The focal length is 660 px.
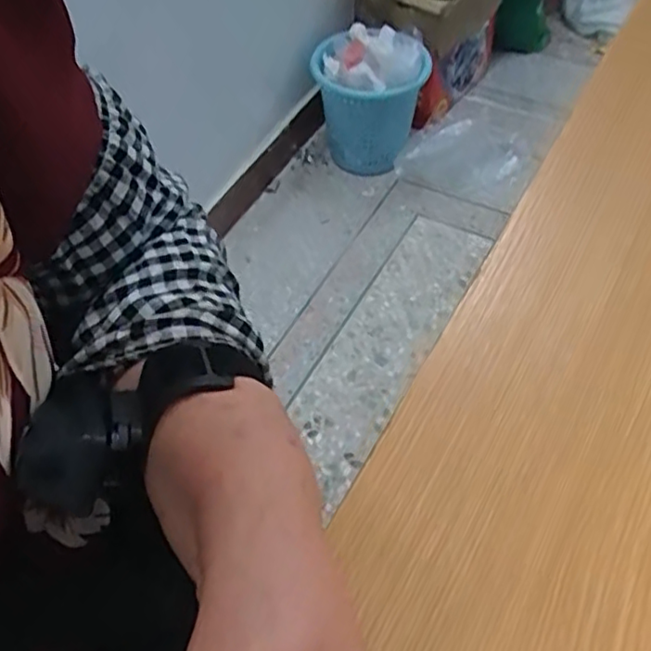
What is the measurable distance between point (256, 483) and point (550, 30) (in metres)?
2.744

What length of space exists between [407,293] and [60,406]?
116.2cm

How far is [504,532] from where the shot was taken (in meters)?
0.270

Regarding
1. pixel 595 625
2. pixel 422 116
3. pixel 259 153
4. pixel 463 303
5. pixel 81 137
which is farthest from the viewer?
pixel 422 116

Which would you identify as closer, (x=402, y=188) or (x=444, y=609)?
(x=444, y=609)

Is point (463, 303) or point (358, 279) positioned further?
point (358, 279)

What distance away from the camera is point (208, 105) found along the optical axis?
171.5cm

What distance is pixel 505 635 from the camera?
0.246 metres

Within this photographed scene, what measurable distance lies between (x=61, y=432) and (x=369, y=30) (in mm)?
1558

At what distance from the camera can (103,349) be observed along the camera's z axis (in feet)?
0.968

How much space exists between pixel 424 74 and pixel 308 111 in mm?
289

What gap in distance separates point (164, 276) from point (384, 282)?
1152 mm

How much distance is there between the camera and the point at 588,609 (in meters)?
0.248

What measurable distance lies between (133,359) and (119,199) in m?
0.078

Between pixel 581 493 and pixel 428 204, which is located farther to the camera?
pixel 428 204

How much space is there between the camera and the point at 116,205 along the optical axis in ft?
1.017

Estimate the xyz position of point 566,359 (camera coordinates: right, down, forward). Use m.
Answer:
(0.120, 0.017, 0.327)

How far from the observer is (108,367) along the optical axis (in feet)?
0.968

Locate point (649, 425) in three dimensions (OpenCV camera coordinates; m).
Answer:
(0.146, 0.045, 0.296)

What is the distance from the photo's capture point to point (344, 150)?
1626 millimetres

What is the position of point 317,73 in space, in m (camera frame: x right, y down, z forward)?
(-0.018, -0.587, 1.528)

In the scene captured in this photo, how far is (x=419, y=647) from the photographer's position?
246 millimetres

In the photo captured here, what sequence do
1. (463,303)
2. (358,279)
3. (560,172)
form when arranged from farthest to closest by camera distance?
1. (358,279)
2. (560,172)
3. (463,303)
